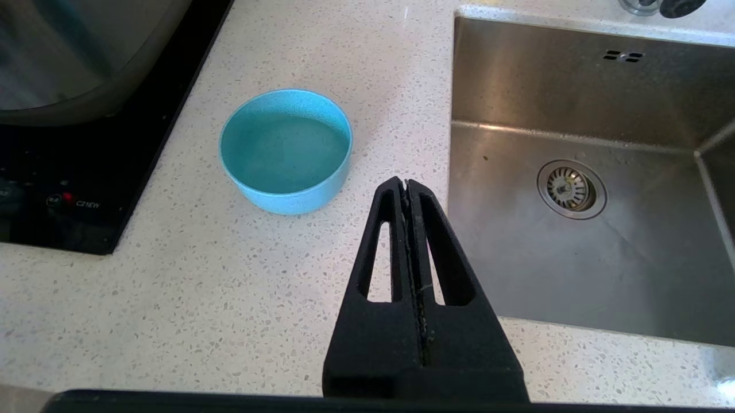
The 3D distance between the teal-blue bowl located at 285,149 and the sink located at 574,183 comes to 39.2 centimeters.
